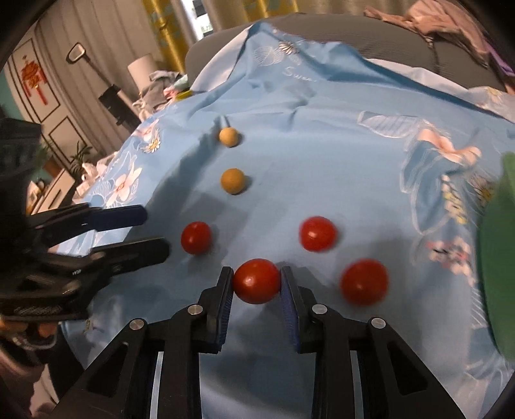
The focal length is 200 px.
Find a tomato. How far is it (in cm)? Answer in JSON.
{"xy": [257, 281], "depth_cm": 10.6}
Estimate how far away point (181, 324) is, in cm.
6.6
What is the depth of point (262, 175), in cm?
20.8
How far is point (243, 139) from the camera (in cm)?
26.2
